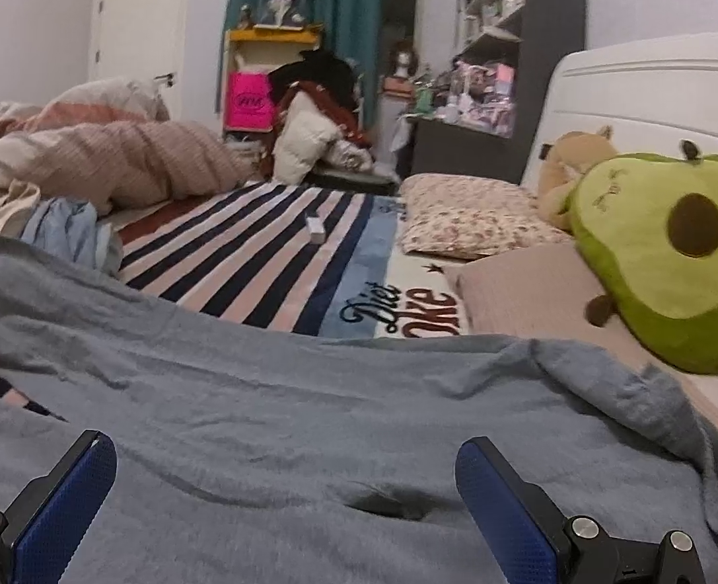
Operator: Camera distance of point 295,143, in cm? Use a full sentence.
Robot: The camera sees point 295,143 at a depth of 183.9 centimetres.
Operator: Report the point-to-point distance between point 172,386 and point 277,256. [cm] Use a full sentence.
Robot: The Euclidean distance from point 172,386 to point 277,256 measures 39.1 centimetres.
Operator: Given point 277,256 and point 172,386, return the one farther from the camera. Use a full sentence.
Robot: Of the pair point 277,256 and point 172,386, the one farther out is point 277,256.
